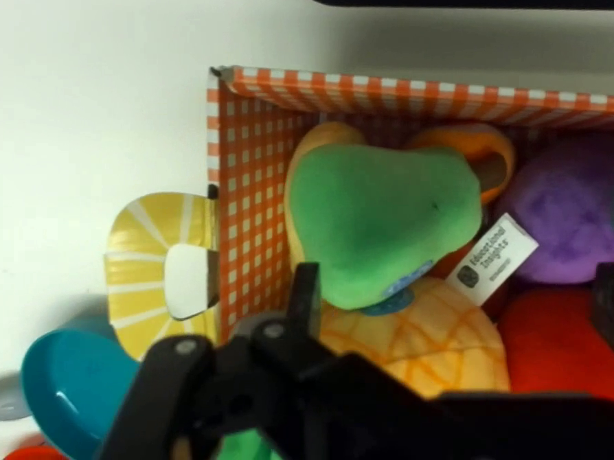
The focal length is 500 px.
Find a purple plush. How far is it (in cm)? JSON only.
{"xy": [564, 206], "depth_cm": 22.0}
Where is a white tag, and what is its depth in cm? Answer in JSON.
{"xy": [491, 261], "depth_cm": 23.7}
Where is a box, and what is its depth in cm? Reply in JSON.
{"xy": [255, 192], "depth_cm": 23.9}
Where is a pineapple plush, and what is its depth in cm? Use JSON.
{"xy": [430, 347], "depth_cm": 19.5}
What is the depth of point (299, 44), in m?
0.285
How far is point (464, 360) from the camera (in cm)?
19.5
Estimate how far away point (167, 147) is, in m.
0.314
